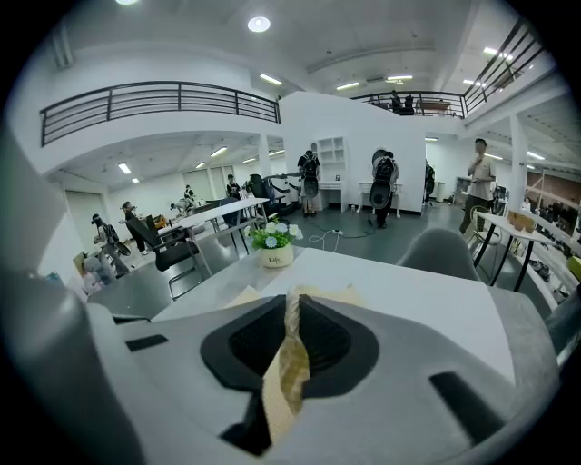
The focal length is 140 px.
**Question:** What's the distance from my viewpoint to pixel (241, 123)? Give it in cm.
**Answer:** 304.5 cm

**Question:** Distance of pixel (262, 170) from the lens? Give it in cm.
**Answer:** 394.9 cm

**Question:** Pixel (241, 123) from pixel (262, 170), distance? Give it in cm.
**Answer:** 148.1 cm

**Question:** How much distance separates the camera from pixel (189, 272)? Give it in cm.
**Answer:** 168.7 cm

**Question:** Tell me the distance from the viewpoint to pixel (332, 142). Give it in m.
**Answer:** 3.137 m

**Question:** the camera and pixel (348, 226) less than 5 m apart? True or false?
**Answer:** true

